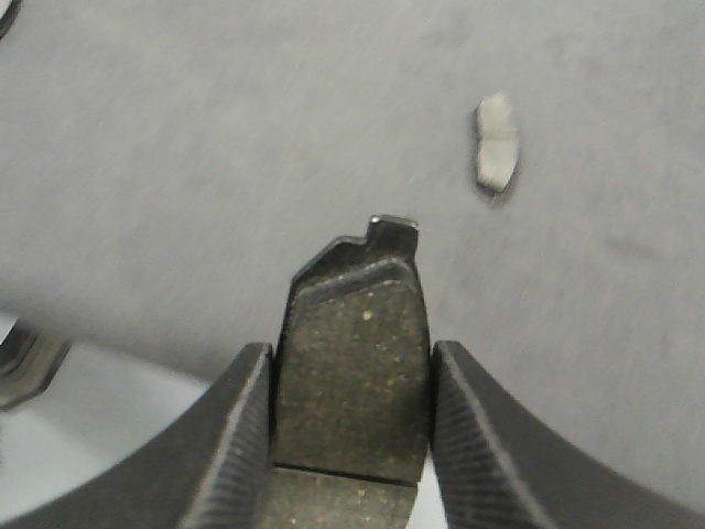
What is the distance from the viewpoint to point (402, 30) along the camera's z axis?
0.561 meters

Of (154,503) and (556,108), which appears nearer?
(154,503)

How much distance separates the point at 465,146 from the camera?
1.615 ft

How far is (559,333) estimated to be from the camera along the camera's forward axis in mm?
413

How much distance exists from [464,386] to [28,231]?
0.489m

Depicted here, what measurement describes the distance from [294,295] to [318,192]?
0.364 m

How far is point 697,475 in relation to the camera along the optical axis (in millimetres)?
370

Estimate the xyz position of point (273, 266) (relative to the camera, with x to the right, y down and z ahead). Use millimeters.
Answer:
(-66, 16, 450)

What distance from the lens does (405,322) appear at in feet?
0.396

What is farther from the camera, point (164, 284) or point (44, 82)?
point (44, 82)

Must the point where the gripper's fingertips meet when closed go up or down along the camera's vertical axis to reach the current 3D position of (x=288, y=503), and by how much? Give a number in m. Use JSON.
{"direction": "down", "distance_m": 0.025}

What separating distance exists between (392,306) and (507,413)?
0.040 meters

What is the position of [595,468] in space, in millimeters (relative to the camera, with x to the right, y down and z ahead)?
(32, 29, 72)

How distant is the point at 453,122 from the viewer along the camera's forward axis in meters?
0.505

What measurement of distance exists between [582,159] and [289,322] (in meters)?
0.432

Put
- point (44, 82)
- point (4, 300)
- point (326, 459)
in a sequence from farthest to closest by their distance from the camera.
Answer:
point (44, 82)
point (4, 300)
point (326, 459)

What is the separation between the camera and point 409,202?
1.541ft

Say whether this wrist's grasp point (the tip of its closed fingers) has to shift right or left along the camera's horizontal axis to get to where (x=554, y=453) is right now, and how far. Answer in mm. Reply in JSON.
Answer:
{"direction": "right", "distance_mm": 28}

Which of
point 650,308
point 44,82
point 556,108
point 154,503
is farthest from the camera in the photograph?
point 44,82

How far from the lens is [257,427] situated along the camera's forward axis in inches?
3.93

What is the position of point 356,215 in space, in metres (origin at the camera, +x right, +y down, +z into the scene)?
(0.003, -0.027, 0.467)

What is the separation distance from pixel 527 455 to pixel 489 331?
354mm

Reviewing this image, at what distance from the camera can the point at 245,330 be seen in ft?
1.408

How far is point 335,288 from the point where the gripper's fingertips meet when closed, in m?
0.021

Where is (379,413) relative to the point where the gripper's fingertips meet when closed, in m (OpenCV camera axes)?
(0.006, 0.007, -0.001)

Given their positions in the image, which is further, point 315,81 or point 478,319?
point 315,81

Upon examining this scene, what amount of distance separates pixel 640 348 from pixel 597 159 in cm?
16.9
